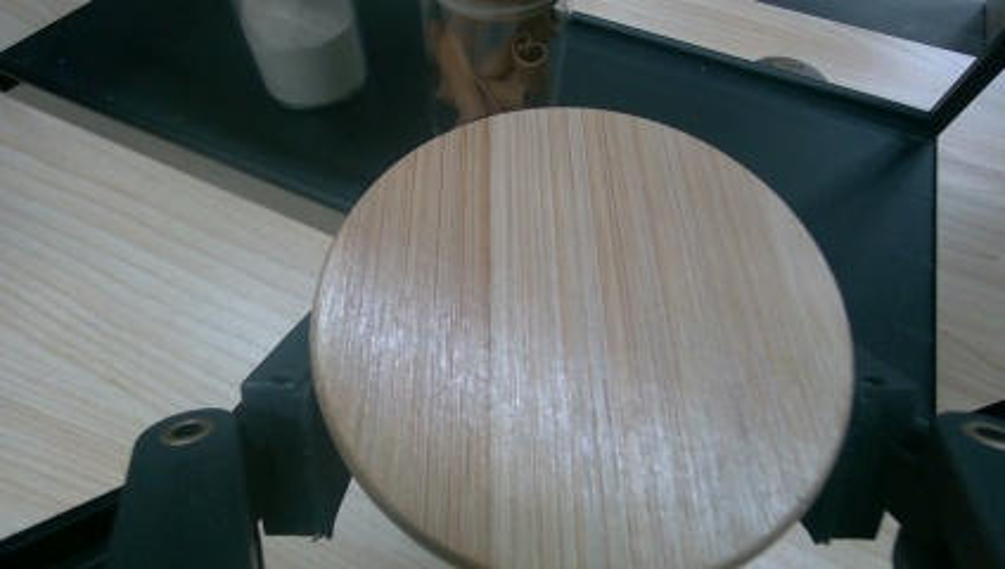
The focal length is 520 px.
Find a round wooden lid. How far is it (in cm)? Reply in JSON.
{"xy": [581, 330], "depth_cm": 5.9}
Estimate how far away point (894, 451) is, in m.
0.071
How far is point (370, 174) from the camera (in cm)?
25.0
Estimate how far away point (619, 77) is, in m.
0.295
